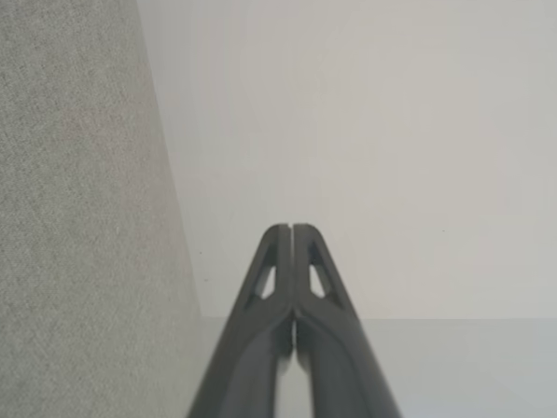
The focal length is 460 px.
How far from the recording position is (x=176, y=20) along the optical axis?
0.54 meters

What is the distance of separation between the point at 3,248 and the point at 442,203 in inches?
21.83

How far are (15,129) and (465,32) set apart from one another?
0.47 metres

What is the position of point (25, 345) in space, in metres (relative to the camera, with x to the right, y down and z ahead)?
(-0.116, 0.062, 0.219)

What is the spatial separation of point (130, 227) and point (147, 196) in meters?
0.05

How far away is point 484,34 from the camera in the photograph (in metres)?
0.49

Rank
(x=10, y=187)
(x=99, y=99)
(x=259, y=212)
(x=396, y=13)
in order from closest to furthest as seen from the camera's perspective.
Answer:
1. (x=10, y=187)
2. (x=99, y=99)
3. (x=396, y=13)
4. (x=259, y=212)

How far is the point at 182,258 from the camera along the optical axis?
46.3 centimetres

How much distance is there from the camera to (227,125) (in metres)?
0.61

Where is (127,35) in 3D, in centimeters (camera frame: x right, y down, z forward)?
(-11.3, -12.9, 33.4)

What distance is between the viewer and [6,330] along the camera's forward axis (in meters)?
0.21

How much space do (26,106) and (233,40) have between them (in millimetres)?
372

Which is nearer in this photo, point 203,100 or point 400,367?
point 203,100

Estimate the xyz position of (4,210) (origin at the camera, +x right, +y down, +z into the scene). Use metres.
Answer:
(-0.117, 0.000, 0.200)

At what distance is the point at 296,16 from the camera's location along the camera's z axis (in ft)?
1.68

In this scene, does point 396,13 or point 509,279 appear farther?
point 509,279

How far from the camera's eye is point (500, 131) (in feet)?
1.83

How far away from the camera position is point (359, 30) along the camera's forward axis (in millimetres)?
513

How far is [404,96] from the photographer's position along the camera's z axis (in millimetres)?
552

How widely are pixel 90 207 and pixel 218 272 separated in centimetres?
52.2

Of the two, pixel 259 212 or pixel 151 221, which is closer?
pixel 151 221

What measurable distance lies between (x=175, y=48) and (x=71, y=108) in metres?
0.34

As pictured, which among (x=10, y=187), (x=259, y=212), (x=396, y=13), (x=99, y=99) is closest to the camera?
(x=10, y=187)
